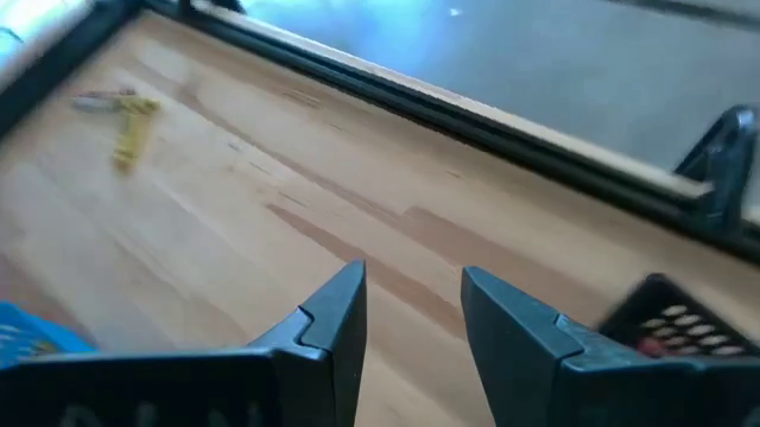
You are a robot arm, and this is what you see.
Which direction, right or left, would a camera pan that heads away from the black frame rail near <705, 217>?
left
As the camera sees it, are both 'the gripper isn't left of the black frame rail near <705, 217>' and 'the black frame rail near <705, 217> isn't right of the gripper' true?
no
